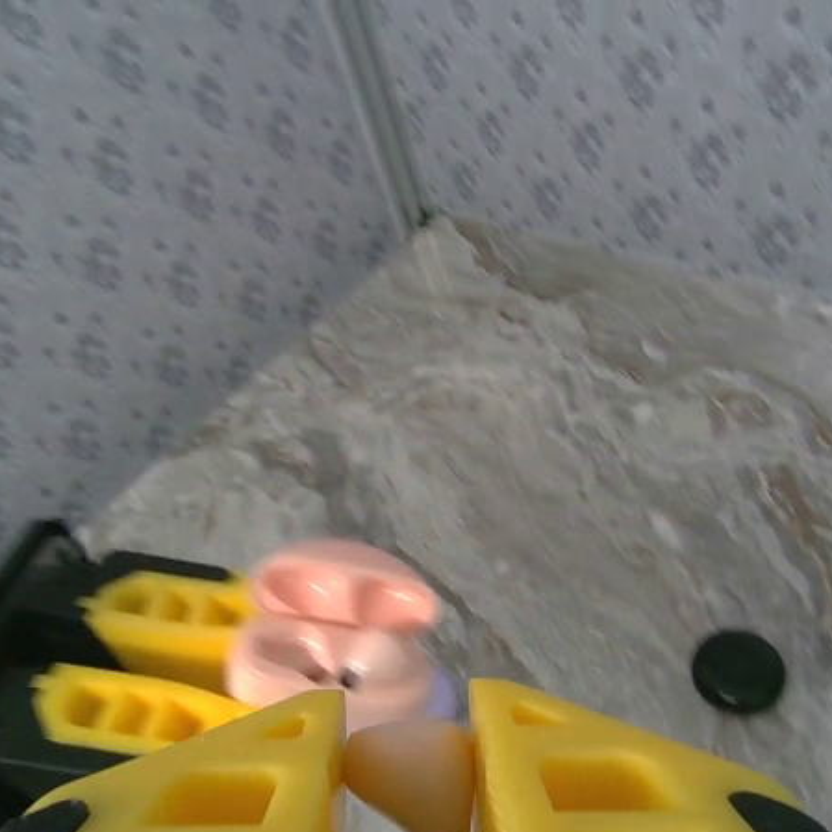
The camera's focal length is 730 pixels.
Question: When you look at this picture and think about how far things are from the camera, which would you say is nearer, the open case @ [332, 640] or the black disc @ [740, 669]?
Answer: The open case.

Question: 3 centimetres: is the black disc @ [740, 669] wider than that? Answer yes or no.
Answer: Yes.

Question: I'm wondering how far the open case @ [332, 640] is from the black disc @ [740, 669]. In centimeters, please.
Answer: 31.3 centimetres.

